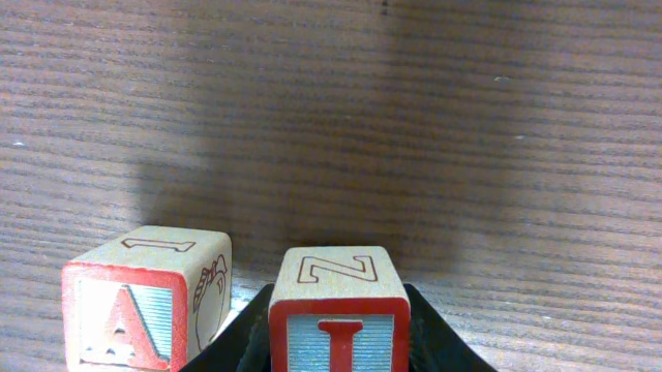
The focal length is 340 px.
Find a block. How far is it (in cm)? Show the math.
Position in the image: (338, 305)
Edge pixels: (269, 308), (409, 308)
Span in pixels = 409 - 269 = 140 px
Physical span ≈ 3.0 cm
Depth = focal length * physical span / span in pixels = 340 * 3.0 / 140 = 7.3 cm
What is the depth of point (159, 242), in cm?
9.2
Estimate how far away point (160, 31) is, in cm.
9.5
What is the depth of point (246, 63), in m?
0.10
